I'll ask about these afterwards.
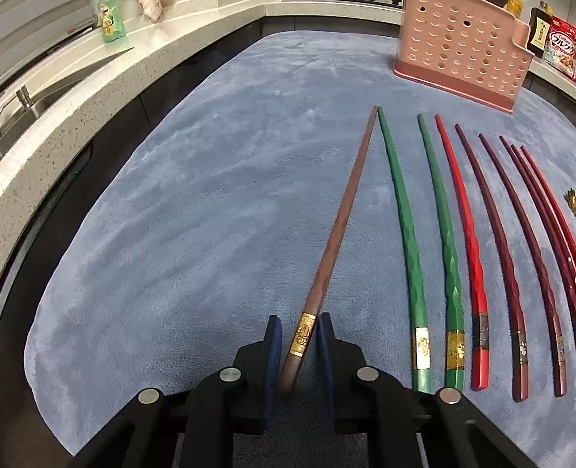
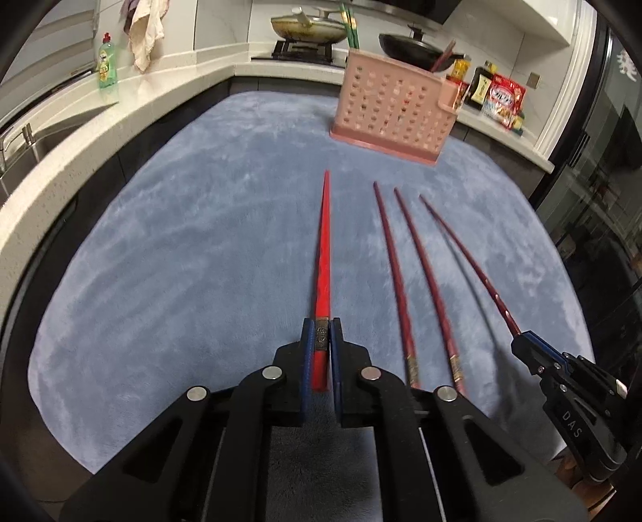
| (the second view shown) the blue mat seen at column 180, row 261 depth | 6.6 inches |
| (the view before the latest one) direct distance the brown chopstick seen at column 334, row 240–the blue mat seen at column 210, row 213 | 3.0 inches |
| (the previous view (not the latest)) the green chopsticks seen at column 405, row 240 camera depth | 5.6 inches |
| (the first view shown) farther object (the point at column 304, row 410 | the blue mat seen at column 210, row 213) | The blue mat seen at column 210, row 213 |
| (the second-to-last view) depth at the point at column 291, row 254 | 5.6 inches |
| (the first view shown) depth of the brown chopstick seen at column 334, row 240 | 5.7 inches |
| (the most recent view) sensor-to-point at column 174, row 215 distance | 7.7 inches |
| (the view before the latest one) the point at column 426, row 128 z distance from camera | 8.2 inches |
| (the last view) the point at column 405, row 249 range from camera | 8.7 inches |
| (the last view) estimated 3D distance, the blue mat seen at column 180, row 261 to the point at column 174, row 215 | 2.2 inches |
